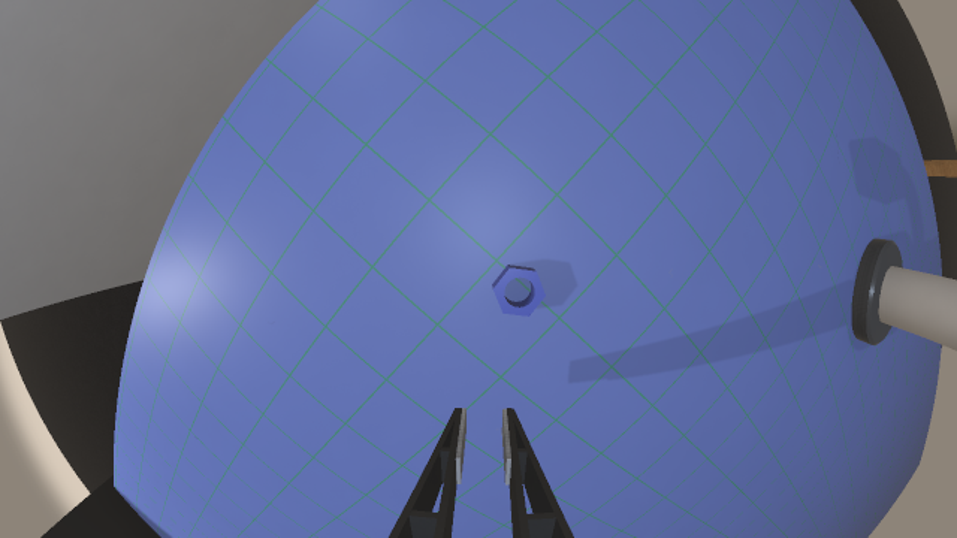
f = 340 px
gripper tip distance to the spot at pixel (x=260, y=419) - 5.5 in
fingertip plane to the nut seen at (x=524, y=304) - 1.0 in
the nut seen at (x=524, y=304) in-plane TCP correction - 0.6 in right / 1.6 in up
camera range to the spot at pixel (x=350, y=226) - 5.7 in
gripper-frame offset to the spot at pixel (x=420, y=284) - 1.1 in left / 1.9 in up / 1.2 in forward
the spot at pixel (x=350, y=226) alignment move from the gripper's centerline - 2.4 in left / 2.9 in up
